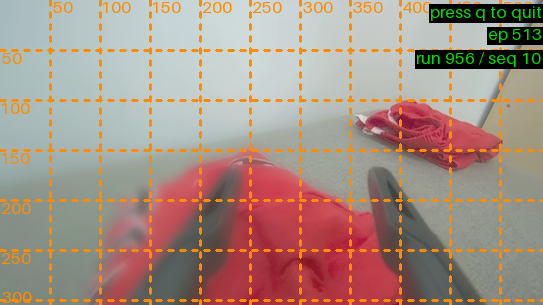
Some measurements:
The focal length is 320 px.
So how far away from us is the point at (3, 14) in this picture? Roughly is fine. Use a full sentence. The depth of the point at (3, 14) is 36 cm.
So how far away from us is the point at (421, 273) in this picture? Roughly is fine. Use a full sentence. The camera is separated from the point at (421, 273) by 7 cm.
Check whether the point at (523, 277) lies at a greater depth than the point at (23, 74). No
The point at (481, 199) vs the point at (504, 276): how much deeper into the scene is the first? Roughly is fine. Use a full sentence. Taking the point at (504, 276) as the reference, the point at (481, 199) is farther away by 10 cm.
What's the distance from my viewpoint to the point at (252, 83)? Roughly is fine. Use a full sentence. The z-distance from the camera to the point at (252, 83) is 57 cm.
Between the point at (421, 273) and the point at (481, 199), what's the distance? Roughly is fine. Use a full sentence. Measured point to point, the point at (421, 273) and the point at (481, 199) are 36 cm apart.
